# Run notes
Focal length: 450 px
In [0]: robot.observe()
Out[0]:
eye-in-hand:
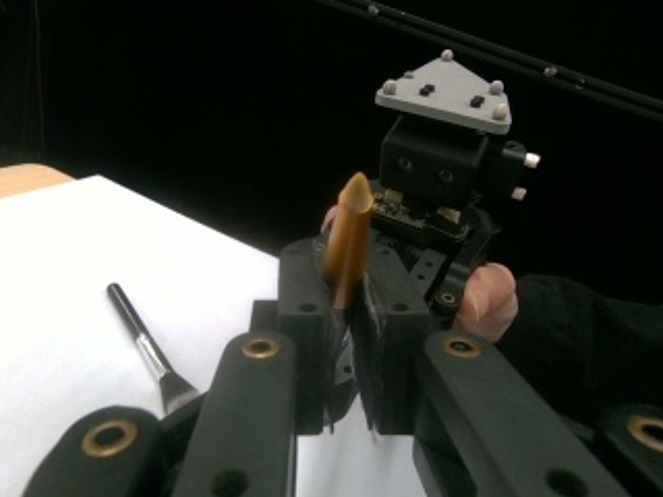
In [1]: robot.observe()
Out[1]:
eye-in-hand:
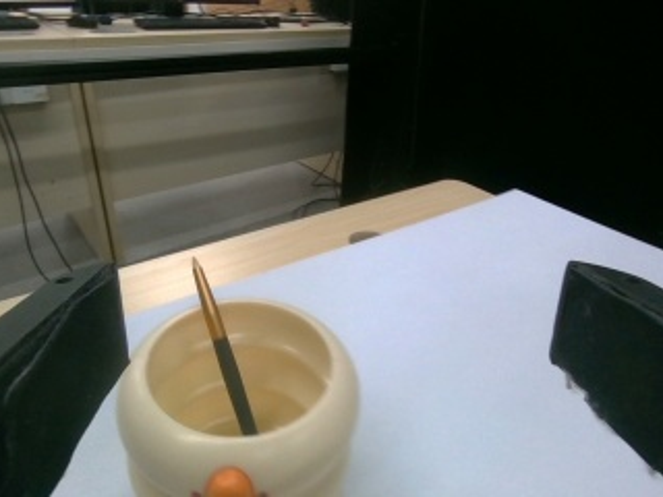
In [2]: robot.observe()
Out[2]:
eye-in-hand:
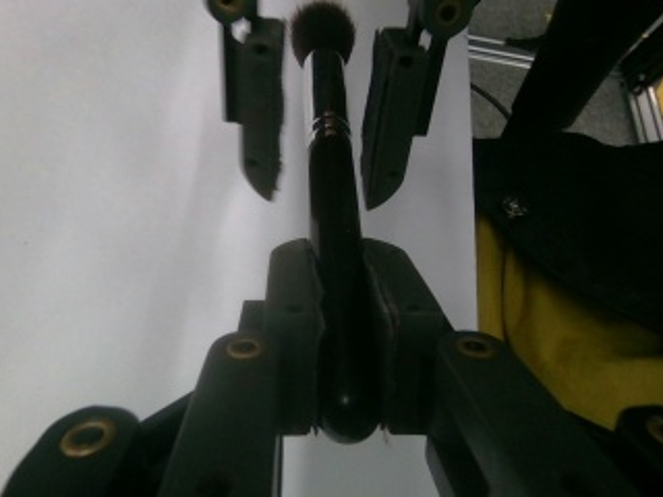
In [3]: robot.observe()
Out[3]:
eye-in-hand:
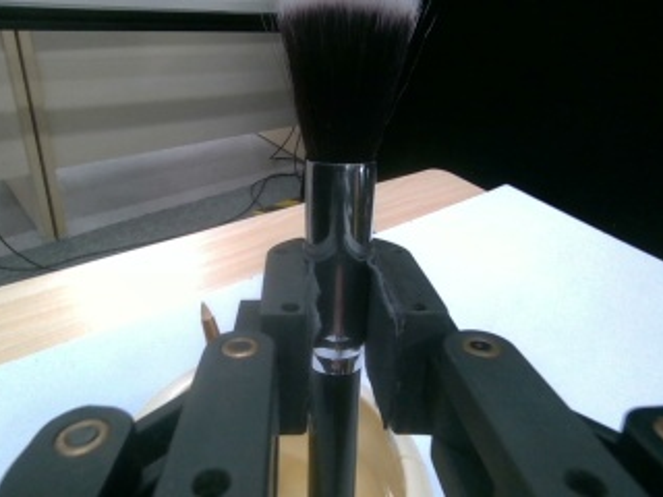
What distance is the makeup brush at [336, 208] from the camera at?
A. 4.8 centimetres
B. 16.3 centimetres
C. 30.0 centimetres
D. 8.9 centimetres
D
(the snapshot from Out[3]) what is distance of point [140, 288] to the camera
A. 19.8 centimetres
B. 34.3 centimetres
B
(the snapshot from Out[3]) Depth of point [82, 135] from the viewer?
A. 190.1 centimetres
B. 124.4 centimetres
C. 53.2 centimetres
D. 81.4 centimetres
B
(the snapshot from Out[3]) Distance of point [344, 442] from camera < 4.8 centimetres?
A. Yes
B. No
B
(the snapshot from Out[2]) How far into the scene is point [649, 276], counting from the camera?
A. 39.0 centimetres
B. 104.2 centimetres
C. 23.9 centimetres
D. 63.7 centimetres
C
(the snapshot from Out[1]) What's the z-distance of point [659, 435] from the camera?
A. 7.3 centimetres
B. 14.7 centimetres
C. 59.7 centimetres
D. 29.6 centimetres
A
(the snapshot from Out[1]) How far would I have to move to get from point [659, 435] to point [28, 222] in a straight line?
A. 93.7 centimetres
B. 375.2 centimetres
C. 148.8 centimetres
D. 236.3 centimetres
C
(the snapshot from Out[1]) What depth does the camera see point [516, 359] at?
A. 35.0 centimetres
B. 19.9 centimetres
A
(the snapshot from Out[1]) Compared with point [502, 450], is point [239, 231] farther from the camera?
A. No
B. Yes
B
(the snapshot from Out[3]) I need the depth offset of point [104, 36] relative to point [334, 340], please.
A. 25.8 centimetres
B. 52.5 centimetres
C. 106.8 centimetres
C
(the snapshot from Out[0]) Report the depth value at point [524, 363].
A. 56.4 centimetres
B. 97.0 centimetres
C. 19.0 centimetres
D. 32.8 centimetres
D
